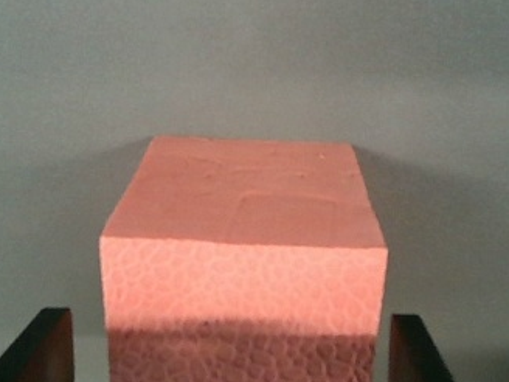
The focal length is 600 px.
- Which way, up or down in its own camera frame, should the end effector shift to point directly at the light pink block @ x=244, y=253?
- Go up.
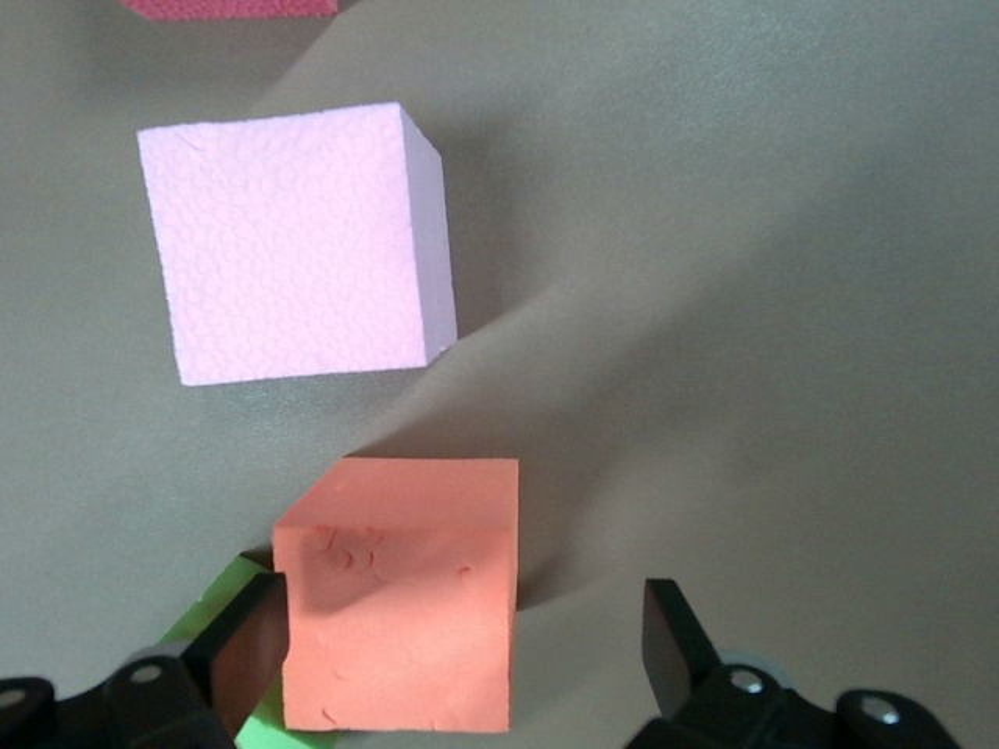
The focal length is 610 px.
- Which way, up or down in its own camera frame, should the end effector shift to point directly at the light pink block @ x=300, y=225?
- Go up.
